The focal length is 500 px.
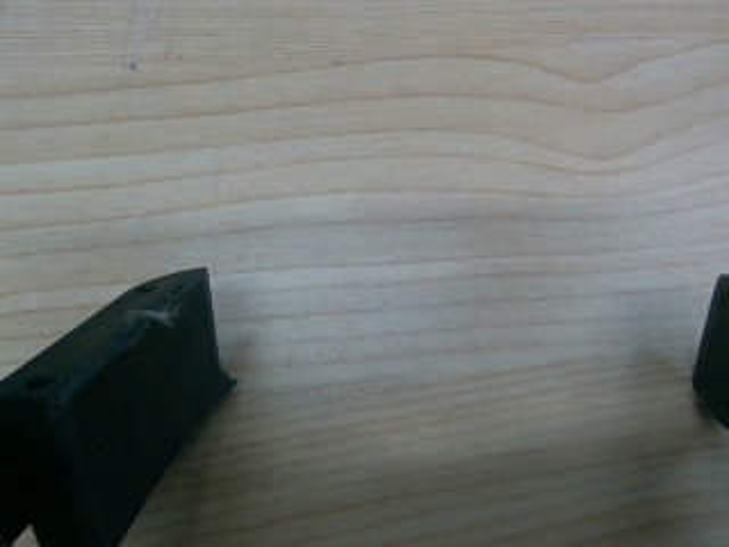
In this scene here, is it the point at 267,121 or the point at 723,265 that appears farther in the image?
the point at 267,121

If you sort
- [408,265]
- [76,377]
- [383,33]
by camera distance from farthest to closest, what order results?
[383,33] → [408,265] → [76,377]

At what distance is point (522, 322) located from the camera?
9.9cm

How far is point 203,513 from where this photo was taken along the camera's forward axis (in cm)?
9.0

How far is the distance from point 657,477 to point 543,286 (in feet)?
0.135

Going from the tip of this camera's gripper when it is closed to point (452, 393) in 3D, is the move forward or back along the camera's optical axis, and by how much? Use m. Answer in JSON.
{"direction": "back", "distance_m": 0.018}

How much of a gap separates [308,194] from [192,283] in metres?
0.042

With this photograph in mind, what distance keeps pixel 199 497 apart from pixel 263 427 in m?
0.016

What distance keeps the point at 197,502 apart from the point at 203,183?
69mm

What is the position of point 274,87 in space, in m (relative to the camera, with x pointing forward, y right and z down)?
(0.131, -0.023, -0.048)

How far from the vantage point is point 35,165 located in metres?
0.125

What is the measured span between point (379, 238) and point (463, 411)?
0.135ft

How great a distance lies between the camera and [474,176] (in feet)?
0.376

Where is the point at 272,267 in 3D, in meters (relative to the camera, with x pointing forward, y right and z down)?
(0.109, -0.020, -0.001)

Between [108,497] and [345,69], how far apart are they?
11.0 cm

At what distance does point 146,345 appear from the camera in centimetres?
7.0

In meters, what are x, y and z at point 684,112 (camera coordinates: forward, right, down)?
(0.118, 0.081, -0.041)

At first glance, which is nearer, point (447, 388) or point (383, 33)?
point (447, 388)

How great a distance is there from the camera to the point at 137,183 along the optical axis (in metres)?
0.121

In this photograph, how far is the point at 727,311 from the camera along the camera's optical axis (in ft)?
0.231

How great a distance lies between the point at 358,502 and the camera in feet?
0.288

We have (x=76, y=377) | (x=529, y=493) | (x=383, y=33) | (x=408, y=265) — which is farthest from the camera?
(x=383, y=33)

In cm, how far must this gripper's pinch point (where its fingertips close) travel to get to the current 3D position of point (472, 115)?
4.9

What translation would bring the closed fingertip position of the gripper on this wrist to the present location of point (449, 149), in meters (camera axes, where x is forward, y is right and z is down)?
(0.006, 0.001, -0.038)

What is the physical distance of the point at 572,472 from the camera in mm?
86

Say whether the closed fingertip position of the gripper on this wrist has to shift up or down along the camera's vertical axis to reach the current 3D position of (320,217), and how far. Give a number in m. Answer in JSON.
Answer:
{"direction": "up", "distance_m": 0.020}
